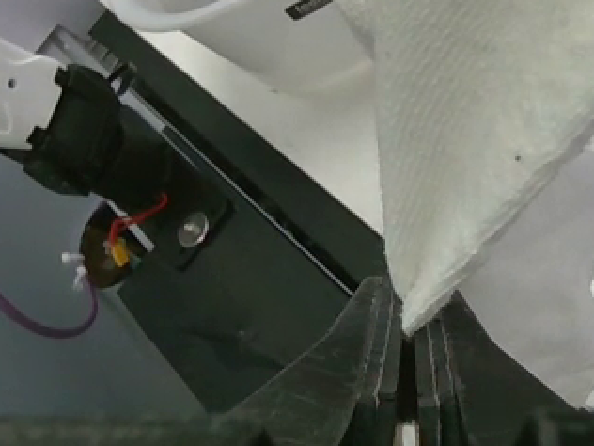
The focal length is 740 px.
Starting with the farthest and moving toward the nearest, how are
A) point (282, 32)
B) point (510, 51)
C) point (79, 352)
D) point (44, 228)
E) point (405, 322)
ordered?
point (44, 228) > point (79, 352) > point (282, 32) > point (405, 322) > point (510, 51)

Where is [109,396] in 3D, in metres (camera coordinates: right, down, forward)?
(-0.146, 0.137, 0.624)

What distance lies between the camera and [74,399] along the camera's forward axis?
648 mm

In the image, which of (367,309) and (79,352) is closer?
(367,309)

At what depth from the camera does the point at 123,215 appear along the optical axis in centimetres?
67.3

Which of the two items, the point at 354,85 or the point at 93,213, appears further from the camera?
the point at 93,213

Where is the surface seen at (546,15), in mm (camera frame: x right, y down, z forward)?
(32, -26, 90)

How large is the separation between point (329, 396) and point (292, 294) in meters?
0.470

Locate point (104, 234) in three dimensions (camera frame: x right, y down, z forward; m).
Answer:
(-0.167, 0.009, 0.686)

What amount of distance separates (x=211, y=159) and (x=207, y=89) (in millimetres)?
73

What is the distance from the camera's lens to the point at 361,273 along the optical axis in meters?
0.526

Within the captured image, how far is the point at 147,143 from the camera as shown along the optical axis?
0.636 meters

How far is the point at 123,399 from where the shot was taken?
615 millimetres

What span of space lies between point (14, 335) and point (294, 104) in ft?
1.110

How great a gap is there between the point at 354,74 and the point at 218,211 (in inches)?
6.13

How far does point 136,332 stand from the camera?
633 mm

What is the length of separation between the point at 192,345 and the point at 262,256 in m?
0.086

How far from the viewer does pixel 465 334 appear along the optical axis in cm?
10.4

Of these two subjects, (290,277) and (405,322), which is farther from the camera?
(290,277)

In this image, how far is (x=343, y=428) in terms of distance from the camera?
2.88 inches

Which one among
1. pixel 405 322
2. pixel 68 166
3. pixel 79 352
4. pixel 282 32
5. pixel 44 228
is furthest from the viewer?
pixel 44 228

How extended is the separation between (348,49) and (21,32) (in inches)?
17.68

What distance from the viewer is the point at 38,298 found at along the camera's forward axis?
0.719 meters
